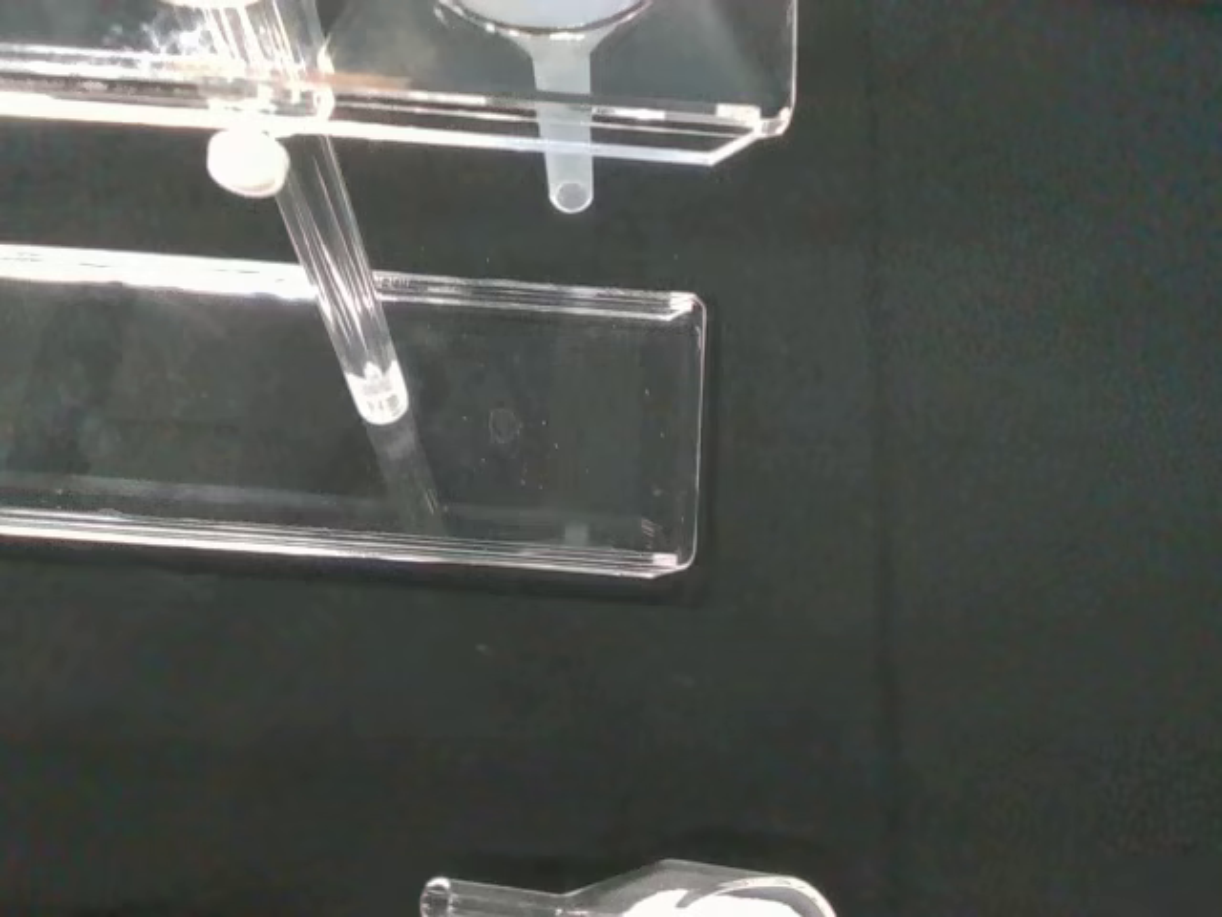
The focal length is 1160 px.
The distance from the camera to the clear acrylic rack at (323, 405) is 36.7 cm.
